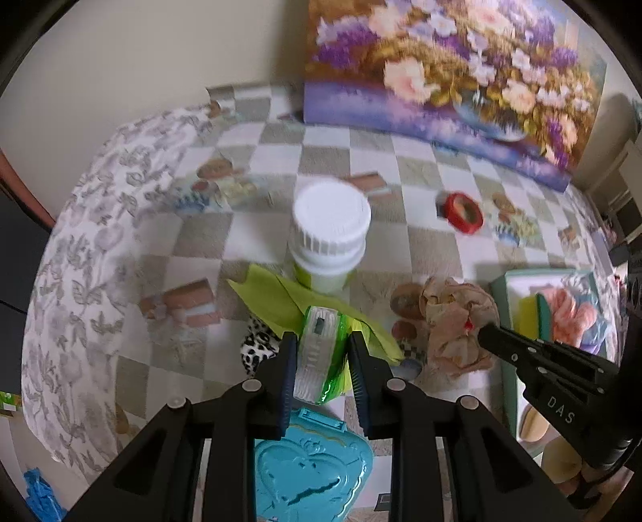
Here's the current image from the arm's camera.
Question: Depth check: which is nearer the camera, the white bottle or the lime green cloth? Return JSON.
Answer: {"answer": "white bottle"}

Question: Check whether the width of the white bottle is under 0.096 m. Return JSON.
Answer: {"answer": true}

